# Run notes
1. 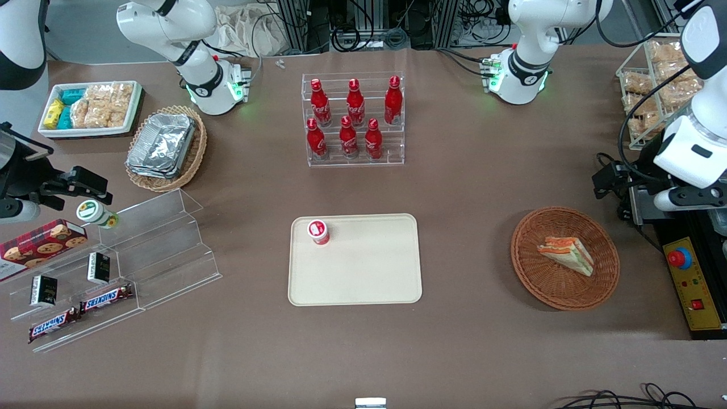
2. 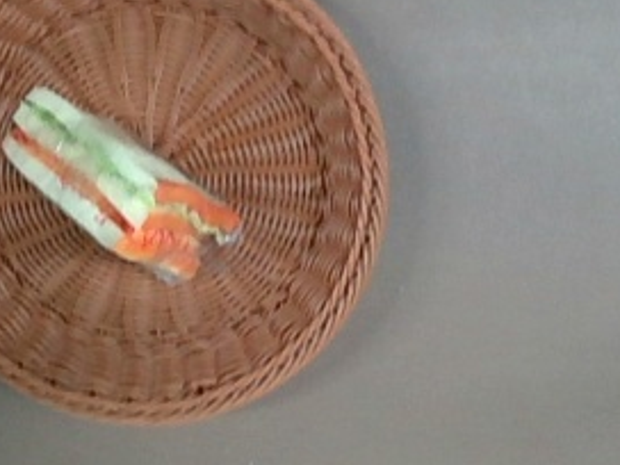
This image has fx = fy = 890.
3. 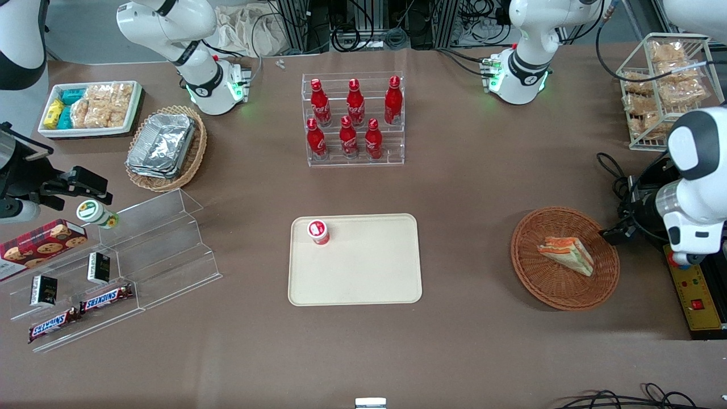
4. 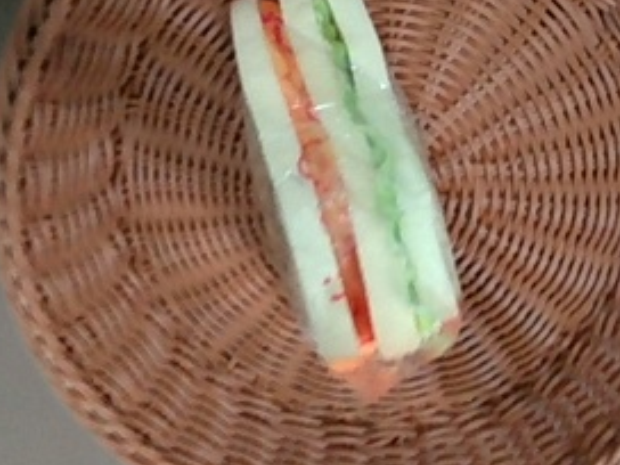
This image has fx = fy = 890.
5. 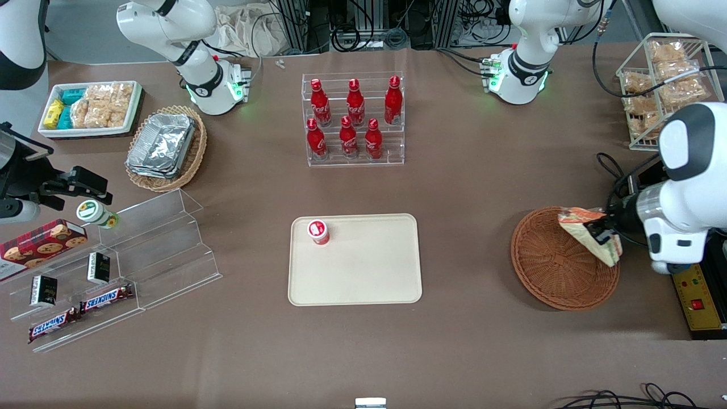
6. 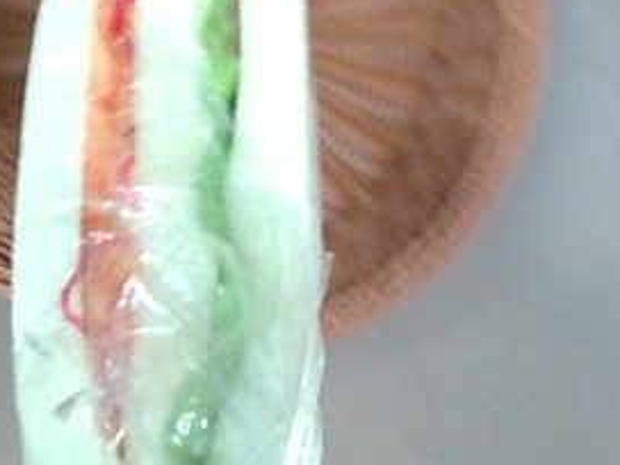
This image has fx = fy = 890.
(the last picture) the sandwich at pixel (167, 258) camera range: 12.5 cm
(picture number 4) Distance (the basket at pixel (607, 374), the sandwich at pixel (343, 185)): 15.9 cm
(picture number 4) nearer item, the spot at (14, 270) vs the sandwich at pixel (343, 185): The sandwich at pixel (343, 185)
